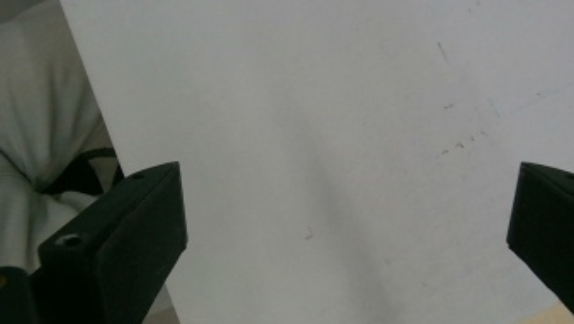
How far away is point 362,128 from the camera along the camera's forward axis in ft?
0.818

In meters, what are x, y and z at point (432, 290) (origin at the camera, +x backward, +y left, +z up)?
(-0.231, -0.093, -0.083)

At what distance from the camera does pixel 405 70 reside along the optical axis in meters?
0.251

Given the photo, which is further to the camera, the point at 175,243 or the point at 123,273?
the point at 175,243

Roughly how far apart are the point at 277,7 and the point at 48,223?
0.339 metres

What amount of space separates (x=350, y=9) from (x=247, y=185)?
5.73 inches

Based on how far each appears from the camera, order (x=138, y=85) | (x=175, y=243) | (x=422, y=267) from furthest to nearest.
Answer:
(x=138, y=85) > (x=422, y=267) > (x=175, y=243)

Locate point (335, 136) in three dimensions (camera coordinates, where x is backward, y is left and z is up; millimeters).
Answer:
(-251, -33, 17)

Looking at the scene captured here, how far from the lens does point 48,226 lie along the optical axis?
409 mm

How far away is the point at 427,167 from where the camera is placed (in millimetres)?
241

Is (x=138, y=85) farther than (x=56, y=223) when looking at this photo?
No

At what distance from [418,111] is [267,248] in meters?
0.138

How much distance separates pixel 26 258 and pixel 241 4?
1.085ft

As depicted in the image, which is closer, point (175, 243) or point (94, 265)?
point (94, 265)

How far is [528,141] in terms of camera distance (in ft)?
0.774

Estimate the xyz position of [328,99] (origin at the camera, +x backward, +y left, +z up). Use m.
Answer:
(-0.254, -0.029, 0.044)

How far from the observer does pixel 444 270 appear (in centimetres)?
23.2

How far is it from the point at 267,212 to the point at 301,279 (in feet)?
0.159

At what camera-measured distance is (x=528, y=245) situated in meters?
0.086

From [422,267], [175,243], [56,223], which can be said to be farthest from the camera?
[56,223]

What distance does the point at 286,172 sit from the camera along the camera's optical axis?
25.1 centimetres

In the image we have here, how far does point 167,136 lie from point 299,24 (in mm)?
123

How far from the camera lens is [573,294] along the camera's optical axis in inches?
2.87
